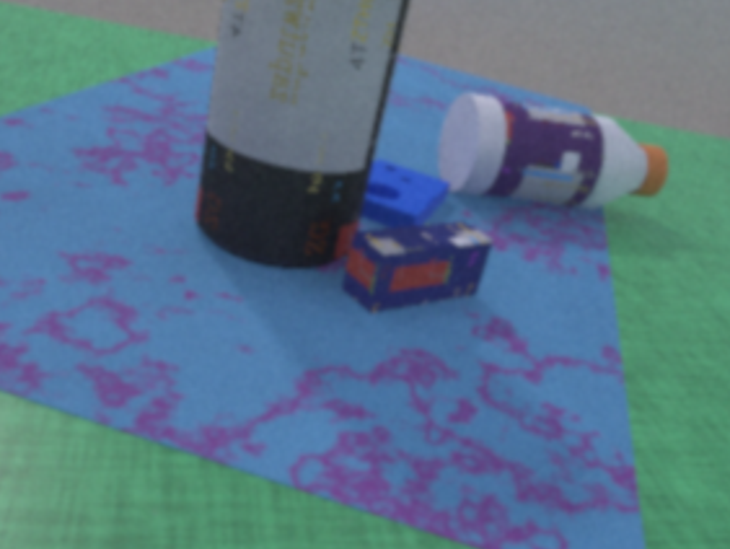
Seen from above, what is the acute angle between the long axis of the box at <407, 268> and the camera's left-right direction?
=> Approximately 36°.
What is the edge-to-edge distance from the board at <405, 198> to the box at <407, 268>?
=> Approximately 3.8 cm.
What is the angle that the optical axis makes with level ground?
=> Approximately 26°.
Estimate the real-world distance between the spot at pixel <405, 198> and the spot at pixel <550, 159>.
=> Approximately 8.9 cm.
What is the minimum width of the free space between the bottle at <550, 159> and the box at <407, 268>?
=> Approximately 8.9 cm.
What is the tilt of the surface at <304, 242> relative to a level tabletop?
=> Approximately 90°.
